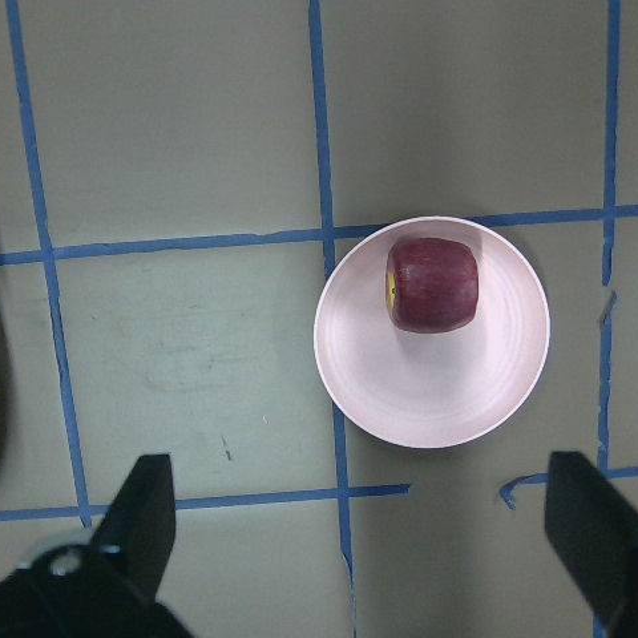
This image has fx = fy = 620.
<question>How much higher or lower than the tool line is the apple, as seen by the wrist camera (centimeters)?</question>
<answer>0.9 cm up.</answer>
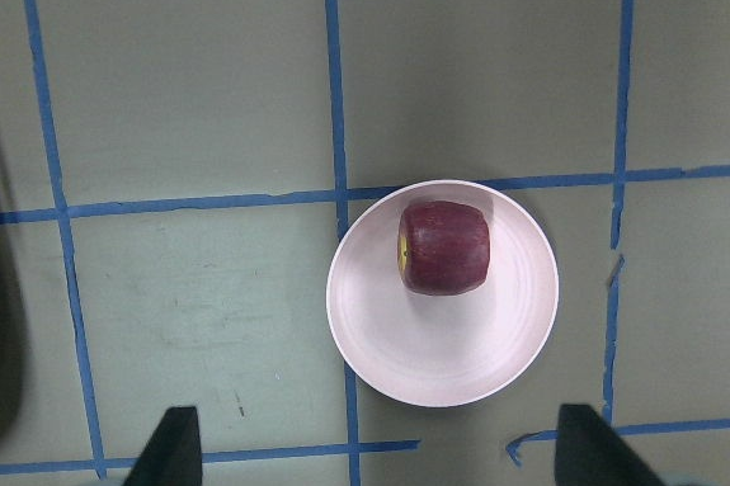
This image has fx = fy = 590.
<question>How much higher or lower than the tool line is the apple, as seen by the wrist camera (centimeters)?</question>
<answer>0.9 cm up.</answer>
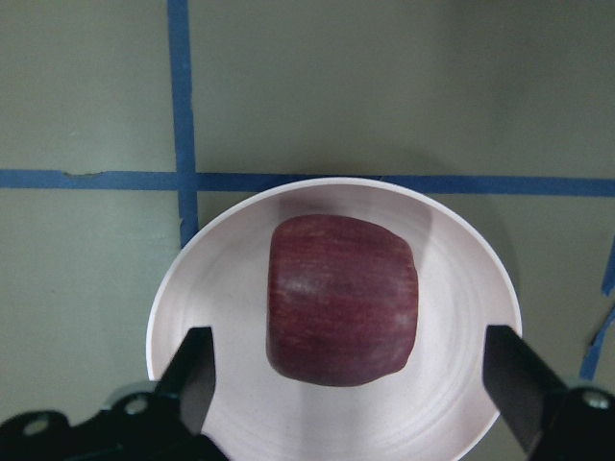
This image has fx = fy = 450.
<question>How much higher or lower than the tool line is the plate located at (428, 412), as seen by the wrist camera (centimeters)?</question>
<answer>9.5 cm down.</answer>
